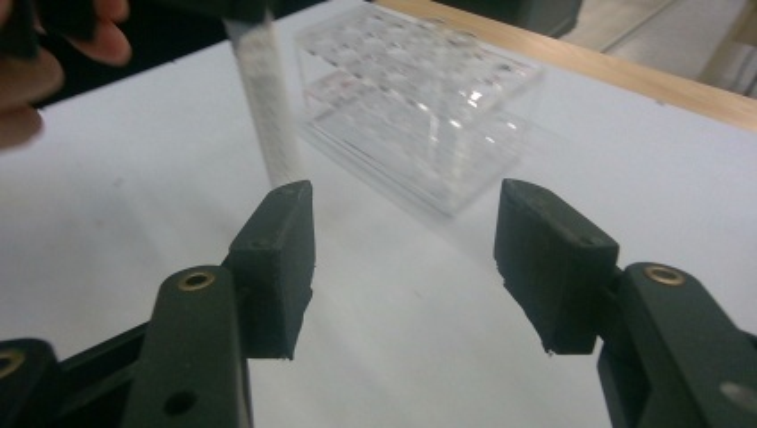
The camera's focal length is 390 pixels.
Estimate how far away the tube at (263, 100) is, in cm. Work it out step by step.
Real span ≈ 1.6 cm
Edge pixels: (248, 104), (286, 95)
Span in pixels = sqrt((286 - 248)^2 + (104 - 95)^2) = 39 px
Distance from the camera = focal length * real span / span in pixels = 390 * 1.6 / 39 = 16.0 cm
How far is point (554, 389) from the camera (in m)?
0.180
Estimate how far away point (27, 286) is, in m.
0.226
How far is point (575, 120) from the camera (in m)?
0.318
